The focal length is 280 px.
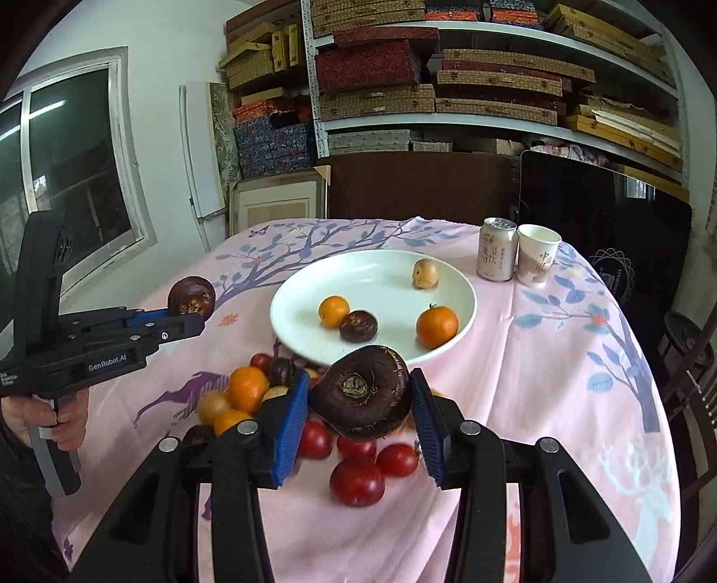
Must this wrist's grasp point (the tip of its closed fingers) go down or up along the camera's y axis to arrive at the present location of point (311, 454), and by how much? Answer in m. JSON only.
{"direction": "down", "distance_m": 0.084}

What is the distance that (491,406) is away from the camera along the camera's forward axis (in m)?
0.225

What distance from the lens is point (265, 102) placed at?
3.998ft

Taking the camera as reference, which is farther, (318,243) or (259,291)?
(318,243)

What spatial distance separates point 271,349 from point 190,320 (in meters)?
0.152

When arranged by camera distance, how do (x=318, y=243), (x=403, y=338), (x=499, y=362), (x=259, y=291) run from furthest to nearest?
1. (x=318, y=243)
2. (x=259, y=291)
3. (x=403, y=338)
4. (x=499, y=362)

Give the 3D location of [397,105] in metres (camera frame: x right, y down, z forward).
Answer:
(0.160, -0.855, 0.948)

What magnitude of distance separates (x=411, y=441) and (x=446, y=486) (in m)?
0.163

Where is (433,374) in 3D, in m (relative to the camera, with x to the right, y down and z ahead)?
(0.074, 0.070, 0.269)

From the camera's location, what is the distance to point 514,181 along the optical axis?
3.077ft

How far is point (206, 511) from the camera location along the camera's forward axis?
0.506 feet

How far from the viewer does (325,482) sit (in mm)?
186

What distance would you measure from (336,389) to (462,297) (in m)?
0.266

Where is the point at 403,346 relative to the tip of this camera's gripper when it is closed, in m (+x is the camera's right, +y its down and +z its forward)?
(0.047, 0.009, 0.170)

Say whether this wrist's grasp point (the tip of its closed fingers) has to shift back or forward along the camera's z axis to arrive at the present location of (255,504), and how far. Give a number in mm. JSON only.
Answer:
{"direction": "back", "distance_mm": 80}

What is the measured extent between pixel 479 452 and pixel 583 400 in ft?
0.777

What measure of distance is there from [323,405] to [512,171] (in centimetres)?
119.6

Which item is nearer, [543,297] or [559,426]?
[559,426]

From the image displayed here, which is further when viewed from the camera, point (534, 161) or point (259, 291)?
point (534, 161)

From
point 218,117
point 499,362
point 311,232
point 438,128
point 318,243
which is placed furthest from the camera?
point 218,117

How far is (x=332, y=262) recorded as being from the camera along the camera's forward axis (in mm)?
435

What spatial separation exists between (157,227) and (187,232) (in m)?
0.200

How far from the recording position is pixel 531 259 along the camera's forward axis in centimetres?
35.4

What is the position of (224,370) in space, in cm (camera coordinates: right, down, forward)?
(-16.3, 7.8, 29.7)

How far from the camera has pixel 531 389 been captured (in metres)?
0.228

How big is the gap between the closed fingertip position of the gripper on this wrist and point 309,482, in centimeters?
12.7

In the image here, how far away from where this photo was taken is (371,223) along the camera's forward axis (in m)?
0.648
